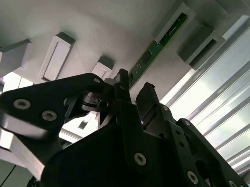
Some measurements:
what's the real distance the grey fixture plate seen at 117,27 to the point at 208,75
I need it in centimetres. Format: JSON
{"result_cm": 11.9}

Compute the depth of the grey fixture plate seen at 117,27 in camera coordinates. I need it in centimetres. Format: JSON
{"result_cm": 15.1}

Say how far the point at 221,148 is from the point at 16,21. I need it in centimetres. Format: JSON
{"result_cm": 32.2}

For this image, determine the depth of the point at 196,176. I need it in centimetres. Format: JSON
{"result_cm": 6.9}

Measured from the camera, is the point at 249,89 farther than the point at 221,148? Format: JSON
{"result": false}

